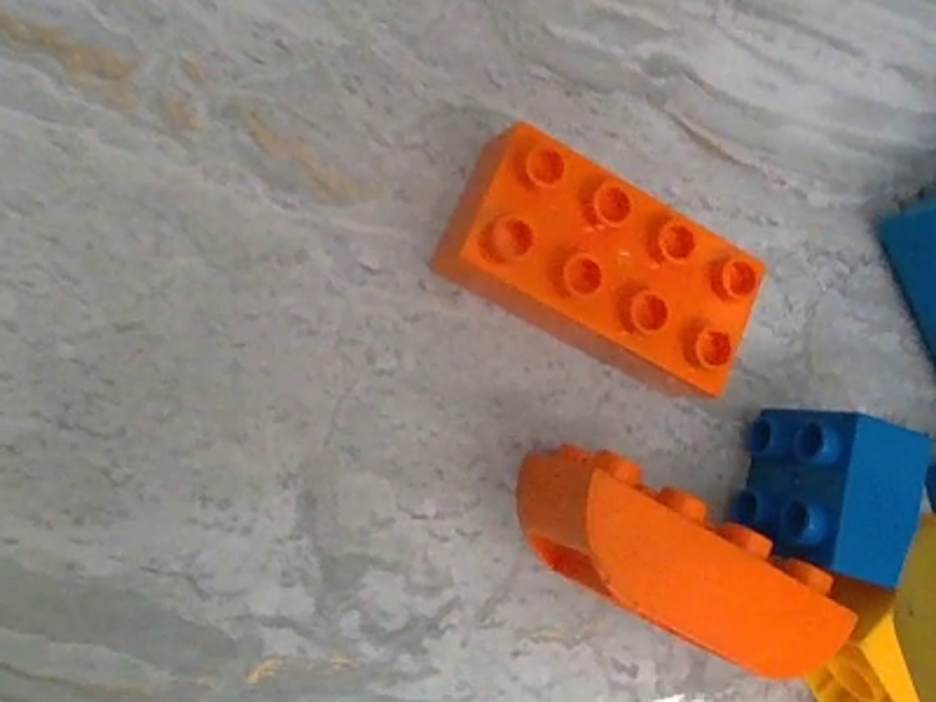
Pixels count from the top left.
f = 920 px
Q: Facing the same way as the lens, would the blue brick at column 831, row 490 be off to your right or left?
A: right
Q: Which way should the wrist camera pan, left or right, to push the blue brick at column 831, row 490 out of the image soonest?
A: left
